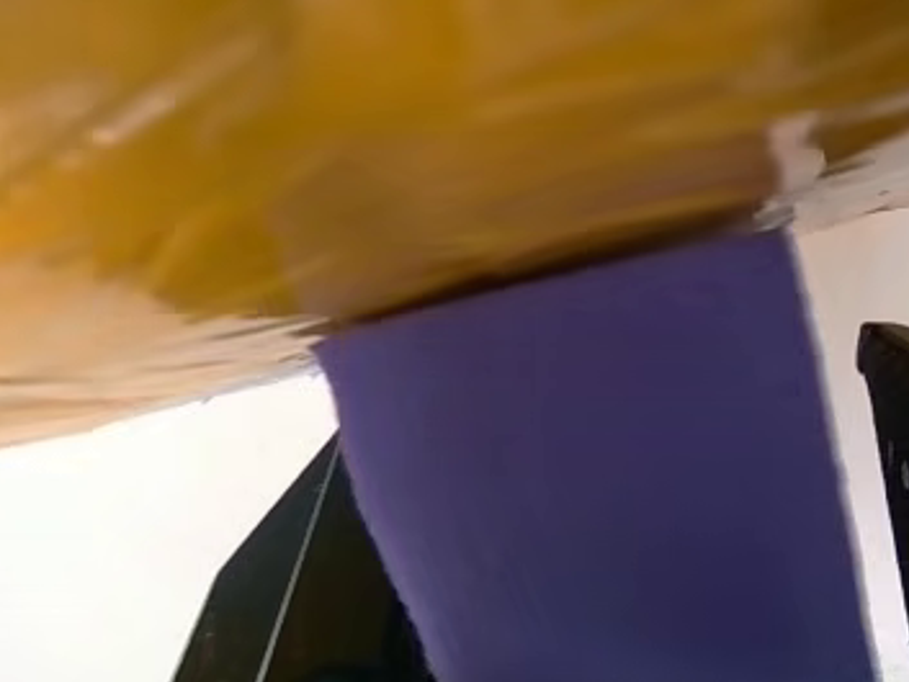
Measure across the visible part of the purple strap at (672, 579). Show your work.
Real span ≈ 2.8 cm
Edges: (419, 635), (852, 541)
Apparent span = √((852 - 419)² + (635 - 541)²) = 443 px
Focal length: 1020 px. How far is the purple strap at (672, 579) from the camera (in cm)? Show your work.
Distance from the camera = focal length × real span / apparent span = 1020 × 2.8 / 443 = 6.4 cm
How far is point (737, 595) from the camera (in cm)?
6.4
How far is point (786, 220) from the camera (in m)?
0.072
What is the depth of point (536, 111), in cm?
5.0
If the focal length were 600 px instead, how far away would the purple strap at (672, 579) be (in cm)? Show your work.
Distance from the camera = focal length × real span / apparent span = 600 × 2.8 / 443 = 3.8 cm
